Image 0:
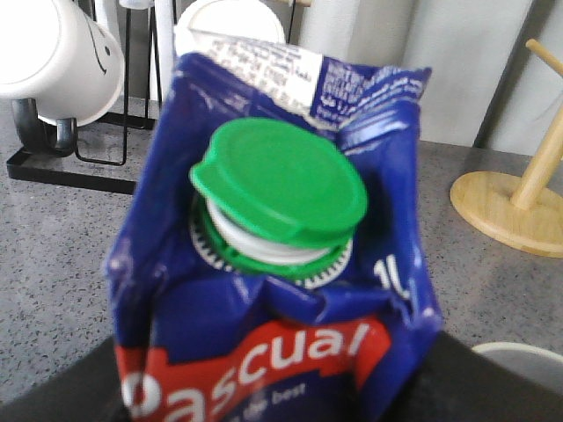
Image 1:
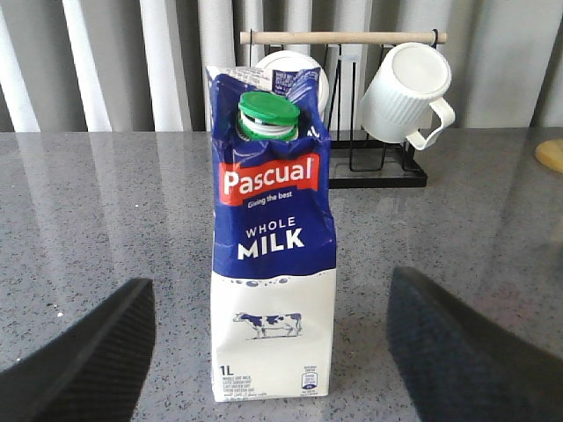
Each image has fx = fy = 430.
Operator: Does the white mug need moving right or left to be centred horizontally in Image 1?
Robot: Left.
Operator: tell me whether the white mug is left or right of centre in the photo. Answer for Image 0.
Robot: Left.
